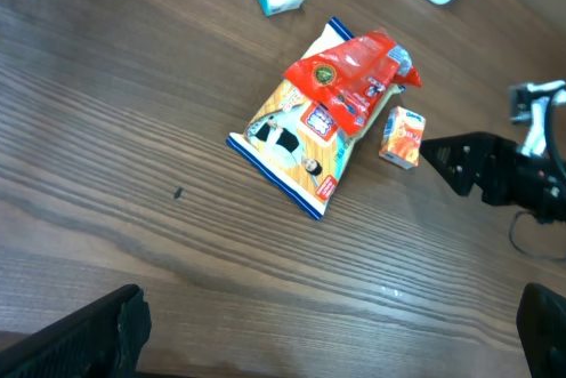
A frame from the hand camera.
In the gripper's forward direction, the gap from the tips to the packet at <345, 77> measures 369 millimeters.
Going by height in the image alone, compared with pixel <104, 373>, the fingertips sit higher.
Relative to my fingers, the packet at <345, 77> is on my right.
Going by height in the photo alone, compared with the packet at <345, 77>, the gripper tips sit lower.
